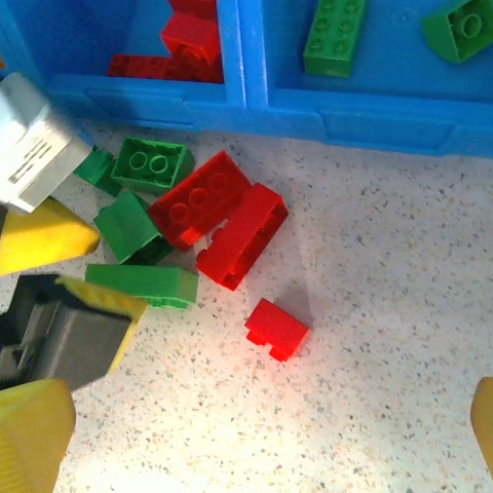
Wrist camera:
[request] Alignment check: must the green brick seen at (331, 45) move left or right in the picture to be in line with the fixed gripper?
a: left
b: right
[reply] a
[request] Would a leftward move of the gripper carry it toward the blue tray seen at (409, 102)?
a: Yes
b: No
[reply] b
